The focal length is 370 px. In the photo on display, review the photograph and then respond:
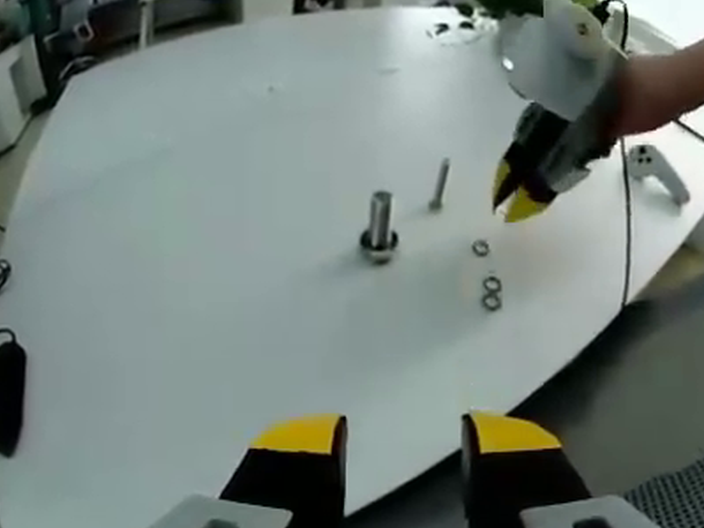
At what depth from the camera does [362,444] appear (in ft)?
0.79

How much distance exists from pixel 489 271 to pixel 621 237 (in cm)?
20.7

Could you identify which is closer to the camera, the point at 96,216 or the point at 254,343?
the point at 254,343

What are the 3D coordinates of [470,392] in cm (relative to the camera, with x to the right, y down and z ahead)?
(8.7, 9.9, 26.2)

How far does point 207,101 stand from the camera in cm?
57.1

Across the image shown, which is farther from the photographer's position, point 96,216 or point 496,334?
point 96,216

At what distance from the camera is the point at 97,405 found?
0.801 feet

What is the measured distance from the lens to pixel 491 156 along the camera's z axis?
1.531 feet

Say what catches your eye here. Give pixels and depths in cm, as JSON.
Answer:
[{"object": "stud", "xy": [380, 225], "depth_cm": 31.5}]

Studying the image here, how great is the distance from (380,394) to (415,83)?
560mm

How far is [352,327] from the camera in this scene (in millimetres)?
300

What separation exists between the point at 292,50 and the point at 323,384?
2.452 ft

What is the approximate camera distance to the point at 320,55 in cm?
71.2

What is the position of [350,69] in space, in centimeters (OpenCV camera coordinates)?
(-1.2, -37.4, 65.7)

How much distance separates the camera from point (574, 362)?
0.28 metres

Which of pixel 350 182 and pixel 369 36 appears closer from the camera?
pixel 350 182

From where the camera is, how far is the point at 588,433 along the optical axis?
22.7cm

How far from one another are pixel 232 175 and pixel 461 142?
31.0 cm
